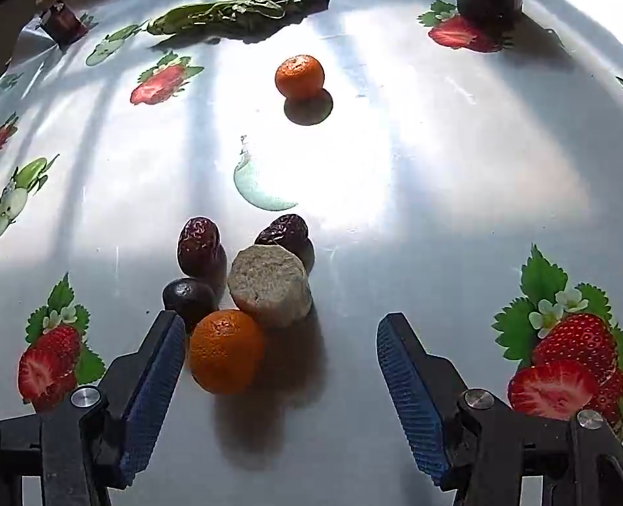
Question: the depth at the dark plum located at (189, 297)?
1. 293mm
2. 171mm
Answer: 2

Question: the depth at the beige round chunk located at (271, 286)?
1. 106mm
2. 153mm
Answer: 2

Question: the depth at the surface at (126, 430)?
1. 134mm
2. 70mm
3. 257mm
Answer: 2

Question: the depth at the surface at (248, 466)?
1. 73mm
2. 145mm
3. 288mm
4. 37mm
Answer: 2

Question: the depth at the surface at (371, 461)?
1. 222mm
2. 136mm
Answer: 2

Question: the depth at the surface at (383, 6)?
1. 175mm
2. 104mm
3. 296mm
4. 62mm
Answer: 3

